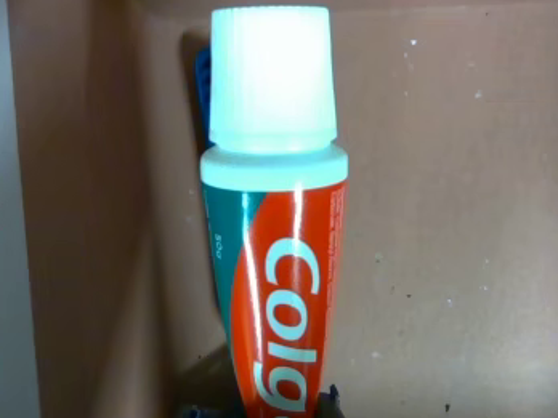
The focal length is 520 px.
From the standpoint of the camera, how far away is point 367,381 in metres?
0.160

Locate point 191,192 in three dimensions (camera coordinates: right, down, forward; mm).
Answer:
(-26, -5, 159)

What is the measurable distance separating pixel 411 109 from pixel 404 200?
0.089ft

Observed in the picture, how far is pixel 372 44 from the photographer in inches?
6.14

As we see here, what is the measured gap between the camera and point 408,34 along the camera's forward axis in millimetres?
155

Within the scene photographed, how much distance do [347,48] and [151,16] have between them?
0.187ft

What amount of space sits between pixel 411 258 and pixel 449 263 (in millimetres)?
12

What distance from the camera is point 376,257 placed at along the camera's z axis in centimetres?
15.8

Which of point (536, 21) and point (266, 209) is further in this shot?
point (536, 21)

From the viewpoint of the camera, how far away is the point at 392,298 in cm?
15.8

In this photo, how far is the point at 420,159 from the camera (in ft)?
0.512

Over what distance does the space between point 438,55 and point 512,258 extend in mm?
64

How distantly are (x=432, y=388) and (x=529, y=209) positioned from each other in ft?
0.205

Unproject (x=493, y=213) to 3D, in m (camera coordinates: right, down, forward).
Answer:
(0.064, 0.002, 0.155)

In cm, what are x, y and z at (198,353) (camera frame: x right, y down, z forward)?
(-2.5, 4.5, 16.0)

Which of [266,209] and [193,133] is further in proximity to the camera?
[193,133]

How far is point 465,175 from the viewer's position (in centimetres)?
15.5

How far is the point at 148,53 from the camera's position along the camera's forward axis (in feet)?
0.504

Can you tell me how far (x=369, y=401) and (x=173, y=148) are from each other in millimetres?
99

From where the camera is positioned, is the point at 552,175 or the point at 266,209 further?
the point at 552,175

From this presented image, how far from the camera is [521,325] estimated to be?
0.510 feet
